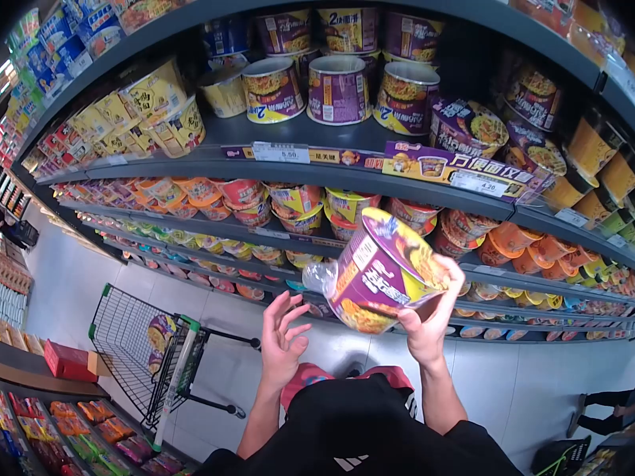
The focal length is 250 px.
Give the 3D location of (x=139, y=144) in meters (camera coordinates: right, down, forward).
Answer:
(-0.418, -0.226, 0.435)

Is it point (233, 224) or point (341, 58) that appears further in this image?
point (233, 224)

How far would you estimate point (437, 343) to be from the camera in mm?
280

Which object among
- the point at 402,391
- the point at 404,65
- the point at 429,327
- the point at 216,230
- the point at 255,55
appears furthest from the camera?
the point at 216,230

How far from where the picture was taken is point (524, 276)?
527mm

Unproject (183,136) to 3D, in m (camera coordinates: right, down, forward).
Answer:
(-0.271, -0.209, 0.414)

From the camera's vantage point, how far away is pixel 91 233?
56.90 inches

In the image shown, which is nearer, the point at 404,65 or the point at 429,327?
the point at 429,327

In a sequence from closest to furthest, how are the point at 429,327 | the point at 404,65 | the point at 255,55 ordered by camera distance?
1. the point at 429,327
2. the point at 404,65
3. the point at 255,55

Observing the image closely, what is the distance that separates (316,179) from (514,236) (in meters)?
0.47

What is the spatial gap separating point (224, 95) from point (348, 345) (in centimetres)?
138.6

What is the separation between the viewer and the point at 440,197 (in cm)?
41.4

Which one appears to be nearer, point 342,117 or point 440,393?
point 440,393

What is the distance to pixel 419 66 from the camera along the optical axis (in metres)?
0.39

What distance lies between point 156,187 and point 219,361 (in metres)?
1.34

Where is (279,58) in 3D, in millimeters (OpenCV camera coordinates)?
(-86, -409, 442)

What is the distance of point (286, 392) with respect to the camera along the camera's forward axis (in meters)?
0.60

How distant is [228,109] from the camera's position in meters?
0.48

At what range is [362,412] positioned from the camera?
378 millimetres

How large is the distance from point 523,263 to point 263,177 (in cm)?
71.1

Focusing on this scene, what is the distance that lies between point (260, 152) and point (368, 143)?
223mm

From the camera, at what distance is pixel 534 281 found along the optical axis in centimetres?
52.4

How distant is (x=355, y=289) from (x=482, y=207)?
0.36m
